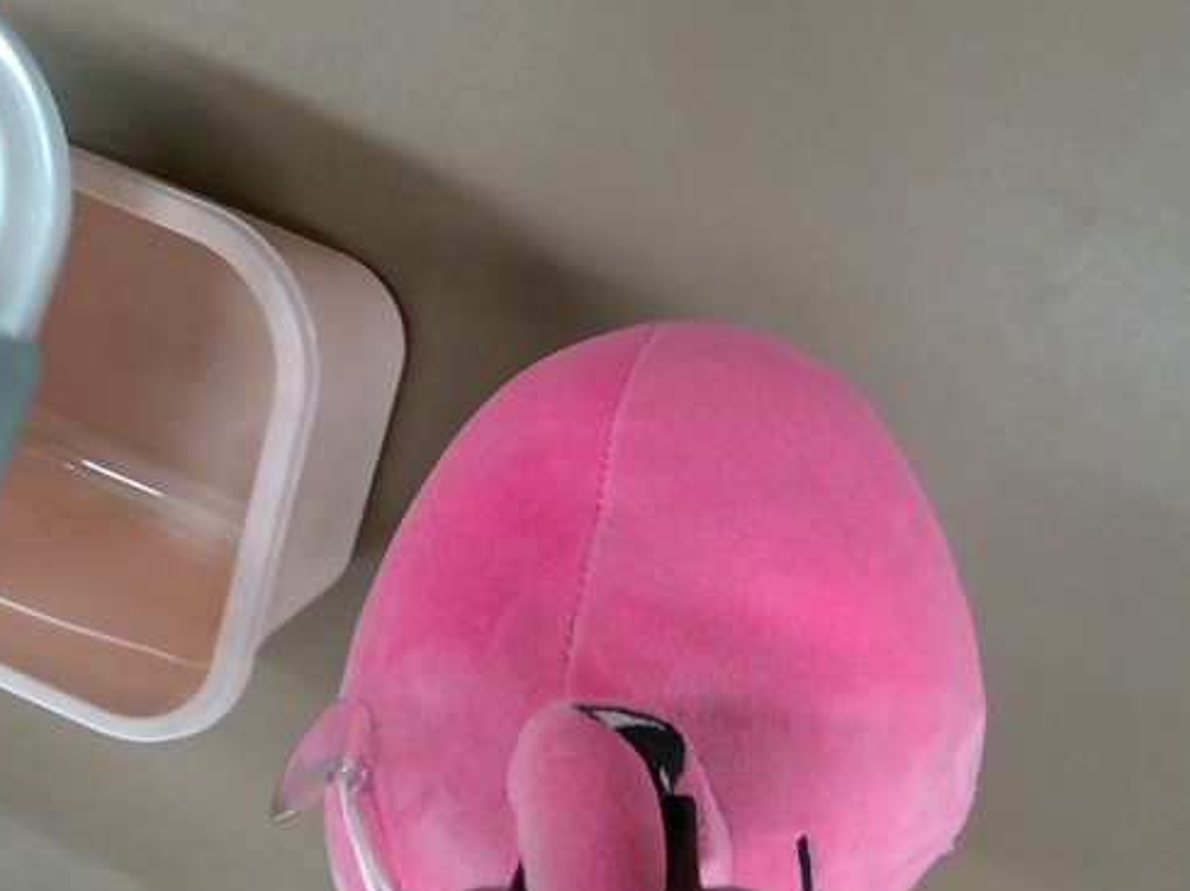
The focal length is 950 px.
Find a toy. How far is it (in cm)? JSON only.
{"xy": [677, 541], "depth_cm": 17.9}
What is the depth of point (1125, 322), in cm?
42.4
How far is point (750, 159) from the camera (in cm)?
44.0
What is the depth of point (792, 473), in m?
0.183
